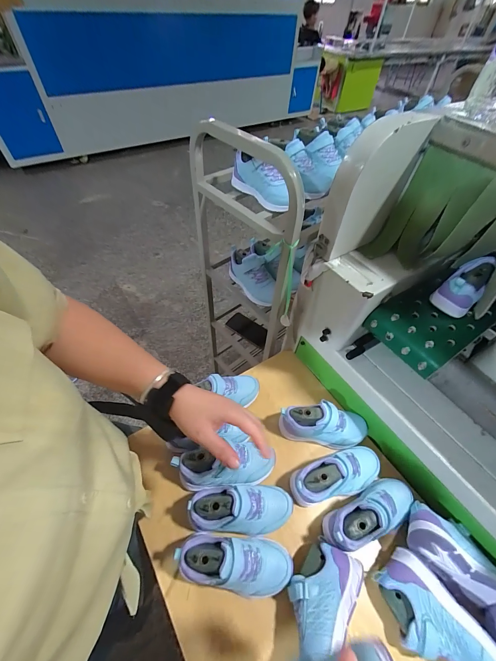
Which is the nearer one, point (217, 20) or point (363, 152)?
point (363, 152)

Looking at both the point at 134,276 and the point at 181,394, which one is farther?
the point at 134,276

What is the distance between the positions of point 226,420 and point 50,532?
7.94 inches

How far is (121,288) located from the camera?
189.9 centimetres

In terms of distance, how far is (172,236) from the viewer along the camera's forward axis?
2.216 meters

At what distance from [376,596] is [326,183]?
0.720 m

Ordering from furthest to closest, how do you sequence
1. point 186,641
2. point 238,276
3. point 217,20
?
1. point 217,20
2. point 238,276
3. point 186,641

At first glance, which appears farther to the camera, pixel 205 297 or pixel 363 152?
pixel 205 297

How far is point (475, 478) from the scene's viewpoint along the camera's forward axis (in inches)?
18.87

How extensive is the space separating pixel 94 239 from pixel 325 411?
2324mm

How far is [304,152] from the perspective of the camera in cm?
55.5

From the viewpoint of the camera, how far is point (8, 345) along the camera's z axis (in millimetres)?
218

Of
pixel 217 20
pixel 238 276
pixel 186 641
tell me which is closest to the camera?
pixel 186 641

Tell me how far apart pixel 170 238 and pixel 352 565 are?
2.244 m

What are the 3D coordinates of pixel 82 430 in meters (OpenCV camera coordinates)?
(-0.161, 0.097, 0.264)

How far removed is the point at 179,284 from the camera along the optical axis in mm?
1951

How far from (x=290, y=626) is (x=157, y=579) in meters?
0.219

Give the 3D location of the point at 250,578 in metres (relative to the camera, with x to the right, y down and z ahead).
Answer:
(0.005, 0.375, 0.411)

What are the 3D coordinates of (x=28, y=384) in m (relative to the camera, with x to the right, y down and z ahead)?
(-0.180, 0.044, 0.222)

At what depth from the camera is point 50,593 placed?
0.640 ft

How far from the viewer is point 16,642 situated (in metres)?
0.166

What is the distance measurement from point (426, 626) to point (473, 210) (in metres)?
0.609

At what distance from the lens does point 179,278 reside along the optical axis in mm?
1992
